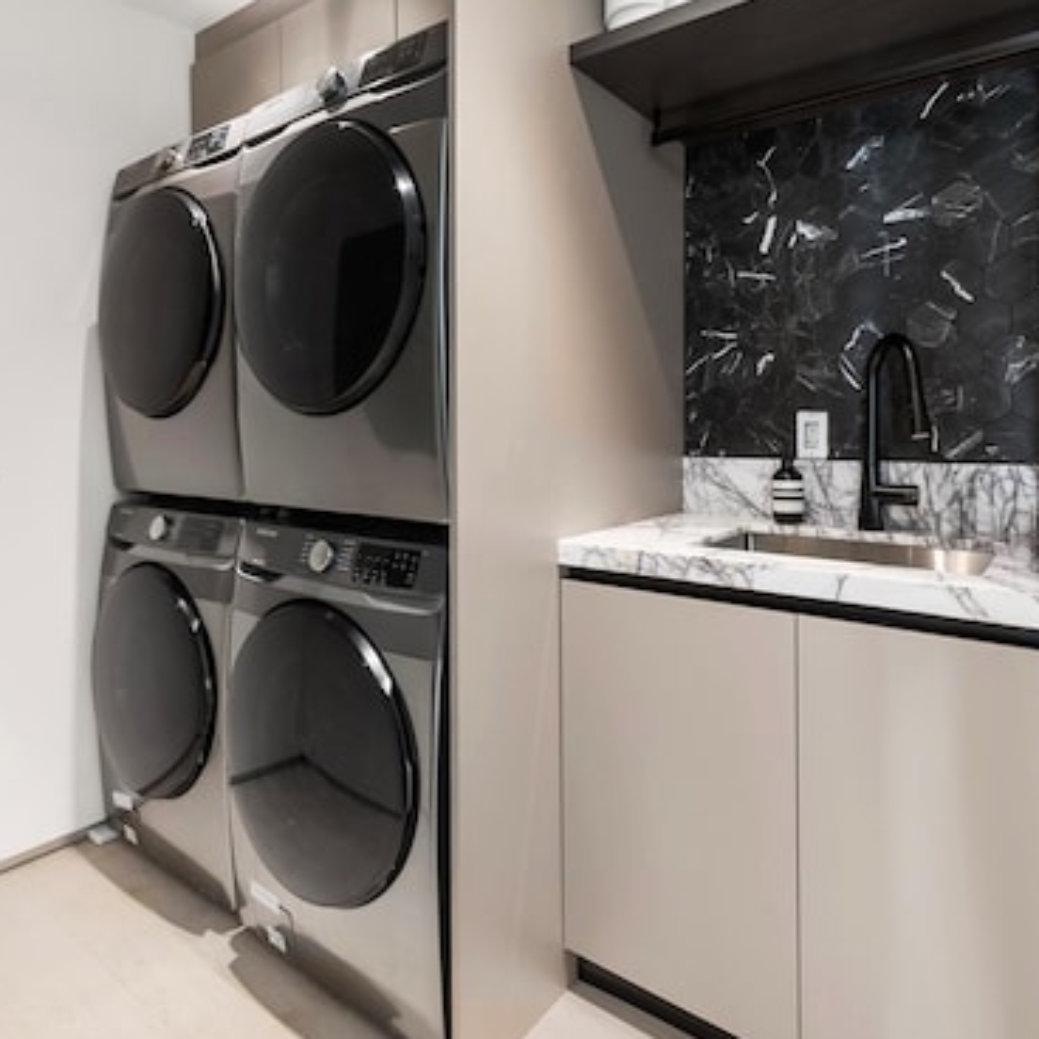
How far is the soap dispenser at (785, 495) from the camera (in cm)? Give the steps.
Endpoints: (787, 458), (788, 524)
Actual span ≈ 16.1 cm
Span in pixels = √((788 - 787)² + (524 - 458)²) = 66 px
Focal length ≈ 800 px
Depth = focal length × actual span / span in pixels = 800 × 16.1 / 66 = 195.2 cm
